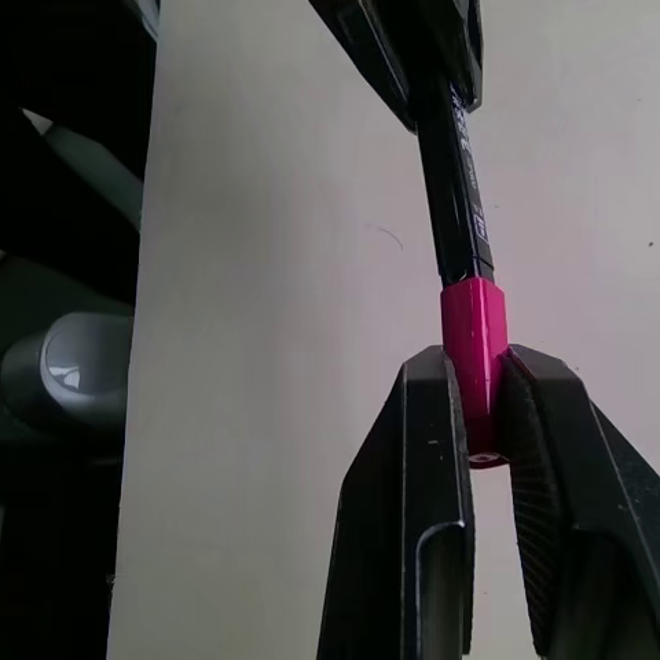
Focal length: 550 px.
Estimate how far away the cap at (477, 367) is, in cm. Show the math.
Real span ≈ 3.3 cm
Endpoints: (471, 277), (484, 466)
Span in pixels = √((484 − 471)² + (466 − 277)²) = 189 px
Depth = focal length × real span / span in pixels = 550 × 3.3 / 189 = 9.6 cm
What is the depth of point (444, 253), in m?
0.103
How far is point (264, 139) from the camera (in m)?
0.231
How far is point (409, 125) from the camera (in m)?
0.115
